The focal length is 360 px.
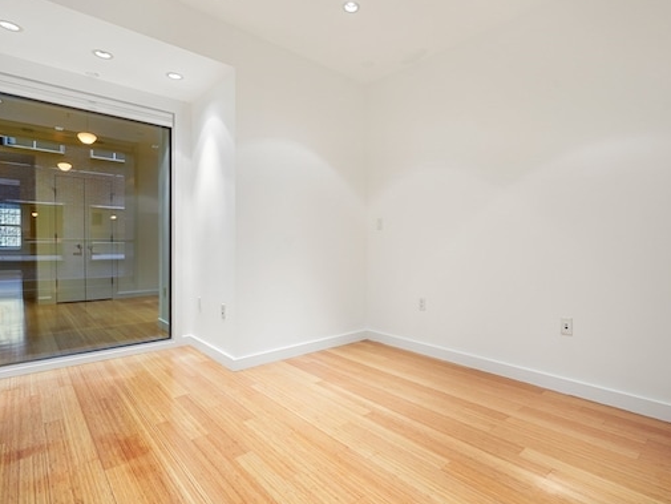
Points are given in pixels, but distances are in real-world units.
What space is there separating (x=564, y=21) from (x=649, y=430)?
2.67 m

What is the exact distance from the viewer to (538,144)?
2500mm

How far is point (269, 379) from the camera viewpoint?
2.83m

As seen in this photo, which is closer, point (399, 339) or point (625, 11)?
point (625, 11)

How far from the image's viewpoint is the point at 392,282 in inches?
144

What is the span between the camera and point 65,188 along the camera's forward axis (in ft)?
10.7

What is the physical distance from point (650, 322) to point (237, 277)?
290cm

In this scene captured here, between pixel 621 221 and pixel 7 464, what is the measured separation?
11.7 ft

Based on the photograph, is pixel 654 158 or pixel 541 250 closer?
pixel 654 158

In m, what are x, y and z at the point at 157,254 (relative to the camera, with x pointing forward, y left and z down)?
(3.89, 1.79, 0.02)

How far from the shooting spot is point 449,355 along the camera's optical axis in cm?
312

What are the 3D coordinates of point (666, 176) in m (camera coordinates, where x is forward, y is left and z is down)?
(1.95, -1.97, -0.45)

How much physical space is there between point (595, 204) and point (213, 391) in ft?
9.55

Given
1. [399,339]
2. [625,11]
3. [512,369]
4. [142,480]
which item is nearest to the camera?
[142,480]

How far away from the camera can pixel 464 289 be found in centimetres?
302

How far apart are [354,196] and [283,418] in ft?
7.57

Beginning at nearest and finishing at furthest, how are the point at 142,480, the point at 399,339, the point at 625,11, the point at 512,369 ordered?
the point at 142,480 → the point at 625,11 → the point at 512,369 → the point at 399,339

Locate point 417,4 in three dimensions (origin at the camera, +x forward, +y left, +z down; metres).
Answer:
(2.48, -0.60, -1.76)

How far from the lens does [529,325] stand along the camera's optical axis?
2589 mm

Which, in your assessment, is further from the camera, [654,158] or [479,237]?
[479,237]

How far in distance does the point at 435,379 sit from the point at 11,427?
2628mm

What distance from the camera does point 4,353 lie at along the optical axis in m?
3.08

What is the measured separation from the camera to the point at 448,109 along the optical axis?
3.09m
